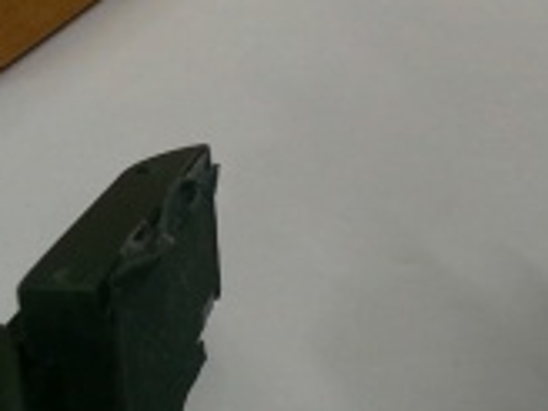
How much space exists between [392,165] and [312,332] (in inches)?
1.48

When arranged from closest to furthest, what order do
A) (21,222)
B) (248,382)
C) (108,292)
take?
(108,292) < (248,382) < (21,222)

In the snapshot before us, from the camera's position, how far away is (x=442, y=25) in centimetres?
16.1

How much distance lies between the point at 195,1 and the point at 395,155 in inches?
2.56

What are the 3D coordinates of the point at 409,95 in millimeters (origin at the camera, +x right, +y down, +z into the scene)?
(30, -24, 154)

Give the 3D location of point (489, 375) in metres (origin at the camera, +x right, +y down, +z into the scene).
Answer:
(0.037, 0.029, 0.124)

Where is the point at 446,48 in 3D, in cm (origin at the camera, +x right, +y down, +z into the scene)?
(3.9, -3.5, 15.8)

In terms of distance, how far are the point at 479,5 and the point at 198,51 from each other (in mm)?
66

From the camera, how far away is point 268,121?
0.157 metres

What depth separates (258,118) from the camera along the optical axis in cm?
15.7

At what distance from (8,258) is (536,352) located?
101 mm

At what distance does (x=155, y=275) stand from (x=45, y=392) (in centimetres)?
1.4

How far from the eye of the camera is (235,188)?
0.491ft

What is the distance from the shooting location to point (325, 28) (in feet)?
0.545

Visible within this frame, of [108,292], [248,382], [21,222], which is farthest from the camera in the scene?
[21,222]

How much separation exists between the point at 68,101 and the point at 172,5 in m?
0.034

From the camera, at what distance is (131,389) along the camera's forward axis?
72 mm

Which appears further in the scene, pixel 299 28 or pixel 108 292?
pixel 299 28

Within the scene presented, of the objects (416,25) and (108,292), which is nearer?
(108,292)

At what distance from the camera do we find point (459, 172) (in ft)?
0.469

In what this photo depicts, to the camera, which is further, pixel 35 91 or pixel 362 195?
pixel 35 91

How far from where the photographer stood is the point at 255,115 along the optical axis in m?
0.158

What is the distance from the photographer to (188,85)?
16.4 centimetres
